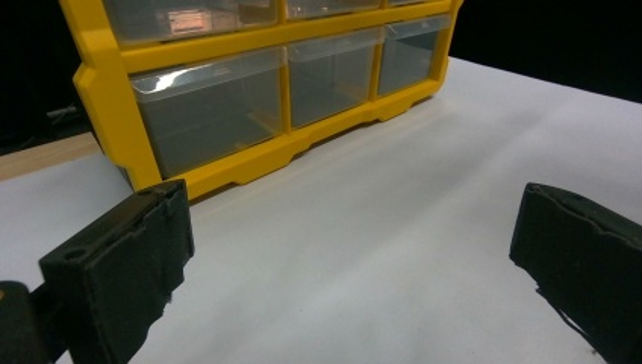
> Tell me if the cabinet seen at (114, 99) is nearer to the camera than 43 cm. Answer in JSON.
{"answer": true}
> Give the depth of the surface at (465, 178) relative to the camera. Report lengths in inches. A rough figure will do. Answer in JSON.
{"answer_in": 12}
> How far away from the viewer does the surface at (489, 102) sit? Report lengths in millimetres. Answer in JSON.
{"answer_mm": 443}
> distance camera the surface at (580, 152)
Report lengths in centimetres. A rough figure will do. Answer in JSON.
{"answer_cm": 35}
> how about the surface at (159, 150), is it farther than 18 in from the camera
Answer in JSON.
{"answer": false}
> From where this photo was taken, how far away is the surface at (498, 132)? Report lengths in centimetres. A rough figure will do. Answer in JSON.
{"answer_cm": 38}
